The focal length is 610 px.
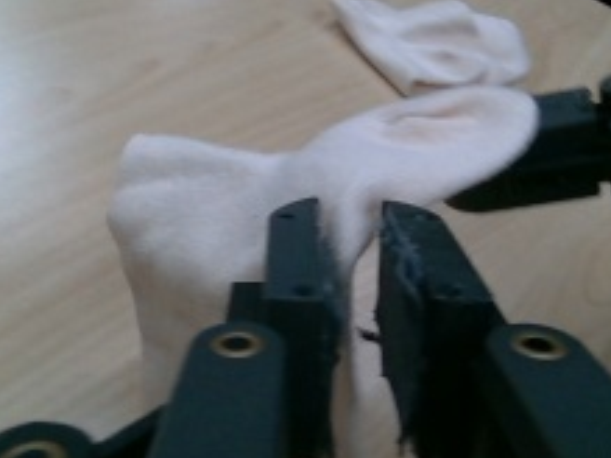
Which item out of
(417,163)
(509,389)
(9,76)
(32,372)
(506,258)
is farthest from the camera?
(9,76)

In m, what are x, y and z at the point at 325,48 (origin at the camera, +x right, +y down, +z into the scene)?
(0.011, -0.102, 0.346)

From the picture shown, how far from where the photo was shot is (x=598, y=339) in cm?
23.5

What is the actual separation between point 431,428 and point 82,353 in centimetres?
14.5

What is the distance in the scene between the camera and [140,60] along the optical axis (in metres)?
0.307

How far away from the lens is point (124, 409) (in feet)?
0.595

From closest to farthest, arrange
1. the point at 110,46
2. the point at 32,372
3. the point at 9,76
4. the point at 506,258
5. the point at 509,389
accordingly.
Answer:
1. the point at 509,389
2. the point at 32,372
3. the point at 506,258
4. the point at 9,76
5. the point at 110,46

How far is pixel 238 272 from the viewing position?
0.106 m

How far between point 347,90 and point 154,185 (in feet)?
0.691

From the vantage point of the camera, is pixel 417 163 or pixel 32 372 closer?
pixel 417 163

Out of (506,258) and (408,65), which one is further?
(408,65)

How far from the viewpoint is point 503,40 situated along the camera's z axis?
38.2 cm

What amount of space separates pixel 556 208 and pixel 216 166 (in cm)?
20.9

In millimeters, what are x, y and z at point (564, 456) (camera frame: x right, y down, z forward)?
(24, 21, 56)

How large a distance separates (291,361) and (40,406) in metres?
0.134

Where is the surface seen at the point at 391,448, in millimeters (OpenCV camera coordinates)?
(27, 69, 188)

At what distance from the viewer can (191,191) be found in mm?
122

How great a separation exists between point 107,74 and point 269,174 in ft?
0.676

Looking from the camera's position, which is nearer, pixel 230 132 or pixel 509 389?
pixel 509 389

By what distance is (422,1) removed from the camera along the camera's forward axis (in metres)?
0.411

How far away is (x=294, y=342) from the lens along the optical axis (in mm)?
75

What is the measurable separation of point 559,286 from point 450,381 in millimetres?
195

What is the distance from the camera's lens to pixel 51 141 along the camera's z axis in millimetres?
256
